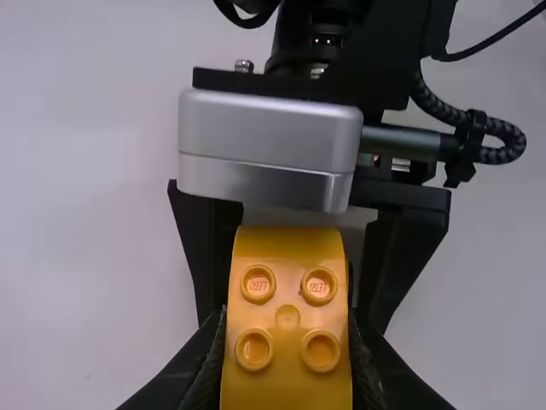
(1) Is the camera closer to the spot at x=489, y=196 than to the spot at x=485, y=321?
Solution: no
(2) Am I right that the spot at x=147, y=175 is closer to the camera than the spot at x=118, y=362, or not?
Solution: no
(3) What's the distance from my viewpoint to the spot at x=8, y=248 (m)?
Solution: 0.196 m
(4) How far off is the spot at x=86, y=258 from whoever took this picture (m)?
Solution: 0.192 m
